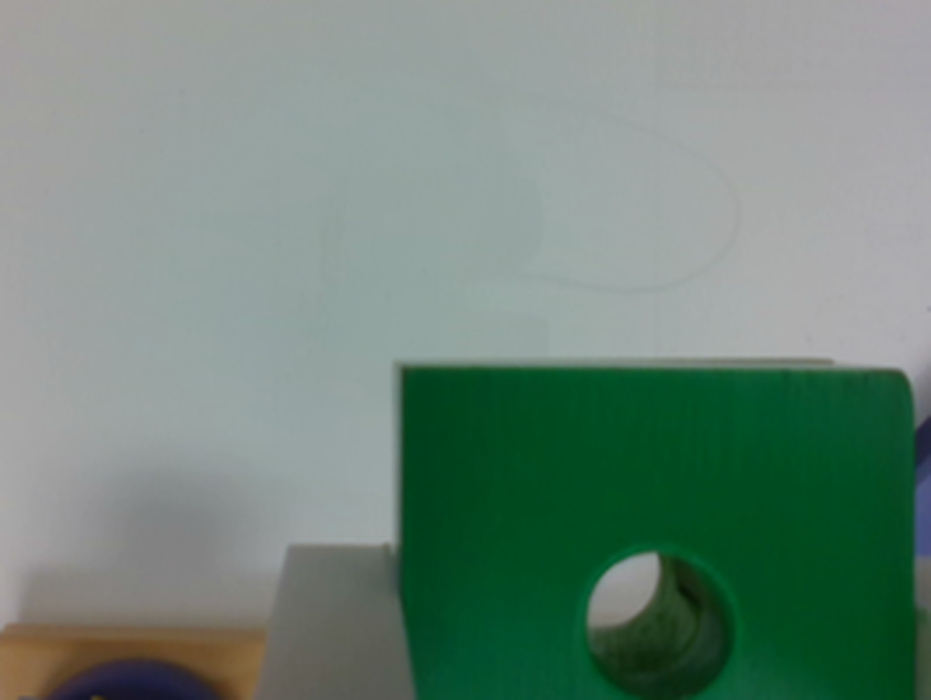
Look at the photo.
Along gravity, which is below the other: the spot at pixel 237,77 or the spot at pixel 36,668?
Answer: spot at pixel 237,77
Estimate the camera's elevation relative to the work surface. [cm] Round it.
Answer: 38
